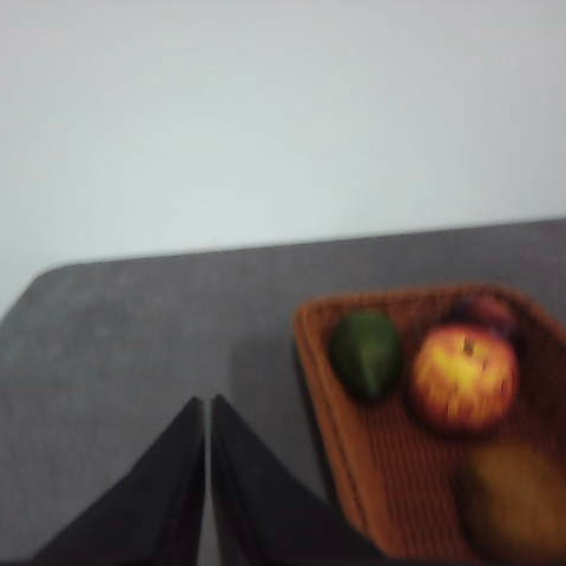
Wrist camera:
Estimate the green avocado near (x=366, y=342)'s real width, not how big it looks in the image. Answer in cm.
5.4
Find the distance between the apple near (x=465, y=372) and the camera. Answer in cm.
35.0
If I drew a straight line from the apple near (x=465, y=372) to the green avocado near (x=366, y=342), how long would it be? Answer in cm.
7.8
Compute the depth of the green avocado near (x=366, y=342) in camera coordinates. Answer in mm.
412
